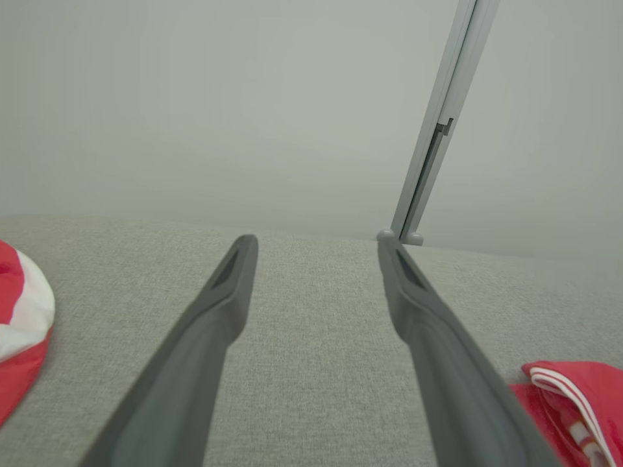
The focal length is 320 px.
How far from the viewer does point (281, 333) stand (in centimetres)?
25.2

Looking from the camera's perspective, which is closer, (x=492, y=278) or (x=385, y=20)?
(x=492, y=278)

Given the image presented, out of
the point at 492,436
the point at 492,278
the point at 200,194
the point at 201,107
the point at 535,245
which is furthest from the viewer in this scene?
the point at 535,245

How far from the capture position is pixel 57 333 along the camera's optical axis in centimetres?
22.9

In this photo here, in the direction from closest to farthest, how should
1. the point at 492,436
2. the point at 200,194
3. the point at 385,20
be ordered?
the point at 492,436
the point at 385,20
the point at 200,194

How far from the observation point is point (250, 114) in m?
0.606

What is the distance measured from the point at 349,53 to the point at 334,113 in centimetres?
10.6

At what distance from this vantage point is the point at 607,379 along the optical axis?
0.203m

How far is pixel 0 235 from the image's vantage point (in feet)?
1.100

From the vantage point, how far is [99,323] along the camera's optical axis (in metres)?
0.241

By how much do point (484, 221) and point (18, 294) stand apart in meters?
0.793

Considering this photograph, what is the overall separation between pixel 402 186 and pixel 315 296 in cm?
45.8

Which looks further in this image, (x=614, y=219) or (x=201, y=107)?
(x=614, y=219)

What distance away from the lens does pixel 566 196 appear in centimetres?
68.7

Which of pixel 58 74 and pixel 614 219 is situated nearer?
pixel 58 74

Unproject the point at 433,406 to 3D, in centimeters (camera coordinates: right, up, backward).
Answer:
(2.5, -3.5, -6.4)

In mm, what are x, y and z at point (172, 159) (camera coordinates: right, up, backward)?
(-280, 151, -649)

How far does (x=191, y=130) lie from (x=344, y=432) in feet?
1.947

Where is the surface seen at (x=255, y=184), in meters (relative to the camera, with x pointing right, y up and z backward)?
(-0.118, 0.104, -0.675)

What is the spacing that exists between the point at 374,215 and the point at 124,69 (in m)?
0.562

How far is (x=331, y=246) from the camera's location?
1.284 feet

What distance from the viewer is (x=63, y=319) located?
241mm

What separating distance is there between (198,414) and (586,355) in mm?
347
